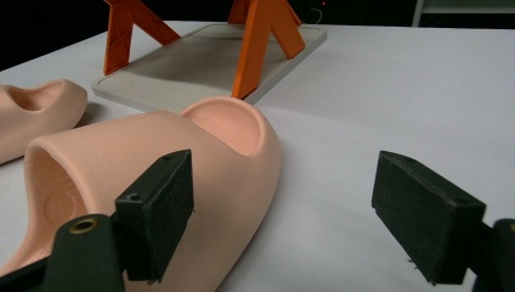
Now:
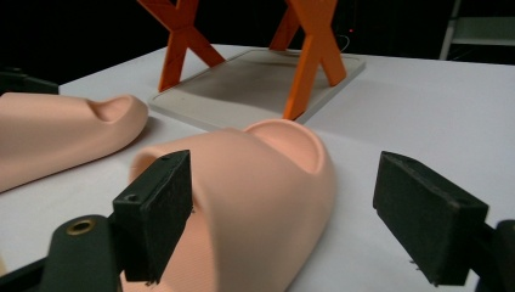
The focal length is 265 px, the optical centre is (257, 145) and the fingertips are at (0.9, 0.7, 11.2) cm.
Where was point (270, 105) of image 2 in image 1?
[223, 83]
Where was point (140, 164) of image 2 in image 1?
[35, 159]
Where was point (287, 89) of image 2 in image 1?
[236, 64]
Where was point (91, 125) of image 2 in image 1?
[14, 116]
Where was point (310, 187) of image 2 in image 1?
[246, 170]
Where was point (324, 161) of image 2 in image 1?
[267, 140]
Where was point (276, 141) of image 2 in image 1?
[218, 122]
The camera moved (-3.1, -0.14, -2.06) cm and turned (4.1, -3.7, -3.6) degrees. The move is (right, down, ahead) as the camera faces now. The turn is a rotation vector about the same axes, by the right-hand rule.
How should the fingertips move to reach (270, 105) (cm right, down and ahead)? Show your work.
Match in image 1: (223, 83)
Lens distortion: small
Without the rotation = (223, 83) rotated by (-4.1, 3.7, 3.6) degrees = (244, 102)
Disparity in x = 244 − 270 = -26 px
Pixels from centre = 244 − 257 = -13 px
Depth = (focal length × move right − pixels from centre × move ahead) / disparity = (265 × (-3.1) − (-13) × (-2.06)) / (-26) = (-821.5 − 26.78) / (-26) = -848.28 / (-26) = 32.6 cm
Right of the camera = (x − centre x) × depth / focal length = (270 − 257) × 32.6 / 265 = 1.6 cm
Down from the camera = (y − centre y) × depth / focal length = (105 − 145) × 32.6 / 265 = -4.9 cm
Offset = (right, down, depth) − fingertips = (1.6, -4.9, 32.6) − (0.9, 0.7, 11.2) = (0.7, -5.6, 21.4) cm
Is that point where the fingertips would close? no
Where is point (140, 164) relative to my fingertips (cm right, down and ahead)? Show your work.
Match in image 1: (35, 159)
Lens distortion: small
Without the rotation = (35, 159) rotated by (-4.1, 3.7, 3.6) degrees = (61, 164)
Disparity in x = 61 − 140 = -79 px
Pixels from centre = 61 − 257 = -196 px
Depth = (focal length × move right − pixels from centre × move ahead) / disparity = (265 × (-3.1) − (-196) × (-2.06)) / (-79) = (-821.5 − 403.76) / (-79) = -1225.26 / (-79) = 15.5 cm
Right of the camera = (x − centre x) × depth / focal length = (140 − 257) × 15.5 / 265 = -6.8 cm
Down from the camera = (y − centre y) × depth / focal length = (164 − 145) × 15.5 / 265 = 1.1 cm
Offset = (right, down, depth) − fingertips = (-6.8, 1.1, 15.5) − (0.9, 0.7, 11.2) = (-7.7, 0.4, 4.3) cm
Is that point where the fingertips would close? no
